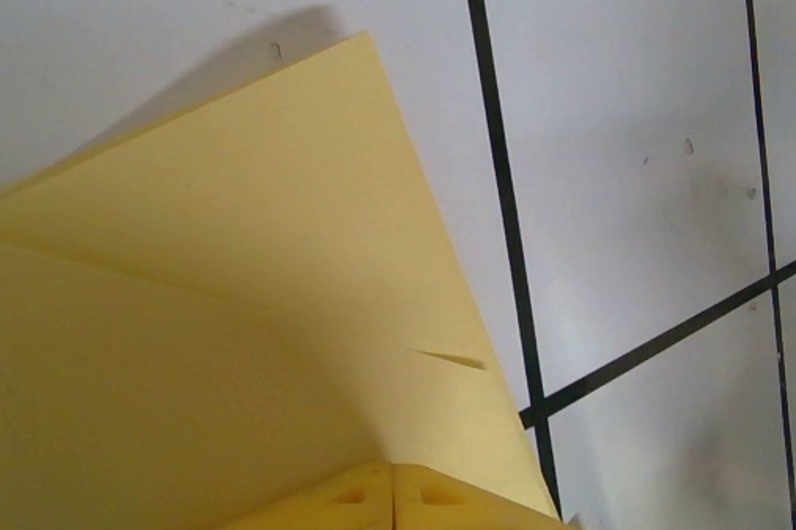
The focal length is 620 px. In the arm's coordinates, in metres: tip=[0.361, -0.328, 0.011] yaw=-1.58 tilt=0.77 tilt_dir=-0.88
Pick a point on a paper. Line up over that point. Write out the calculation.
Paper: pixel (238, 280)
Spot straight below the gripper: (377, 492)
Offset right in the picture ≈ -0.023 m
Offset up in the picture ≈ 0.033 m
Picture right, in the arm's axes = (cos(yaw), sin(yaw)) = (cos(-1.58), sin(-1.58)) = (-0.009, -1.000)
Picture up, in the arm's axes = (-sin(yaw), cos(yaw)) = (1.000, -0.009)
Move = offset right × picture right + offset up × picture up = -0.023 × (-0.009, -1.000) + 0.033 × (1.000, -0.009) = (0.033, 0.023) m
Target = tip + move = (0.361, -0.328) + (0.033, 0.023) = (0.394, -0.305) m
Length of the move = √(0.033² + 0.023²) = 0.040 m
Lined up already (within 0.02 m)? 0.040 ≥ 0.02, so no
